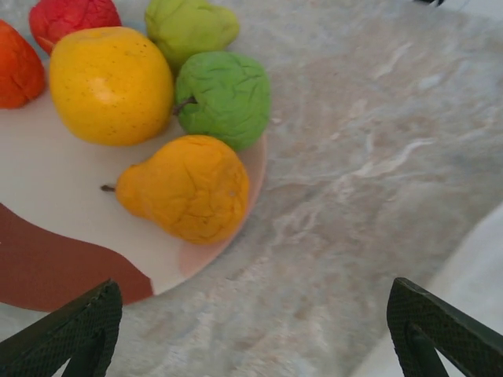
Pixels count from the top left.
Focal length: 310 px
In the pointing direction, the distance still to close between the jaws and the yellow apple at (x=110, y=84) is 11.3 centimeters.
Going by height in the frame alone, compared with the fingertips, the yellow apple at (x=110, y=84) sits higher.
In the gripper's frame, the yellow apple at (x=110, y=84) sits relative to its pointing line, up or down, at 4.6 centimeters up.
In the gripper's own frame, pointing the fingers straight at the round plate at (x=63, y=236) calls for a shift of 13.0 centimeters to the left and 5.1 centimeters down.
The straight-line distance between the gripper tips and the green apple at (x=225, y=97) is 13.1 centimeters.
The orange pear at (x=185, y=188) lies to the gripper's left.
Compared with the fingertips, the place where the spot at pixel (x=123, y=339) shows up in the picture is lower.
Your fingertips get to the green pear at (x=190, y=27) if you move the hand 4.6 centimeters to the left, 7.5 centimeters up and 18.1 centimeters forward.
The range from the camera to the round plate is 20.9 centimeters.
